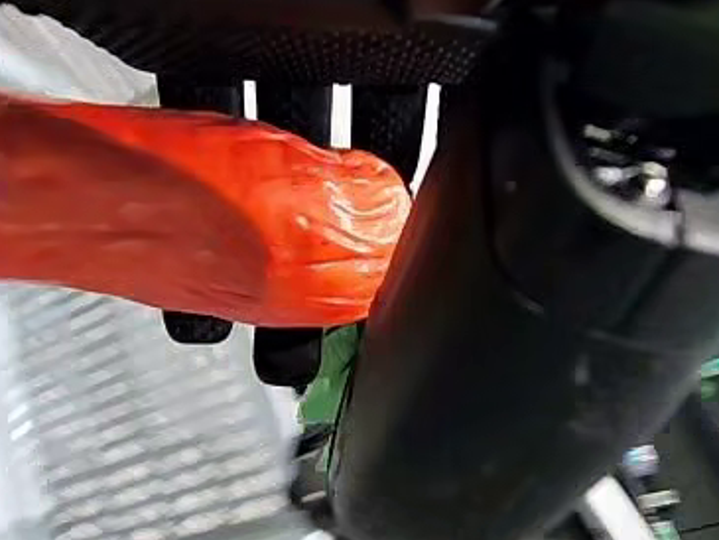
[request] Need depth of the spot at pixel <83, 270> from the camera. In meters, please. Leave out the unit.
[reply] 0.094
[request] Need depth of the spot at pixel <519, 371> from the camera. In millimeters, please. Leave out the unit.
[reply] 65
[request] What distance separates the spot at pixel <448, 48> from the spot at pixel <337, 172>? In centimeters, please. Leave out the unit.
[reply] 3.5
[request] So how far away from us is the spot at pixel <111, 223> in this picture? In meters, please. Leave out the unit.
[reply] 0.089
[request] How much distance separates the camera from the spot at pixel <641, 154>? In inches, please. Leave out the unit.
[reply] 2.2
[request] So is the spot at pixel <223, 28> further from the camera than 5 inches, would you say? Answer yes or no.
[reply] no
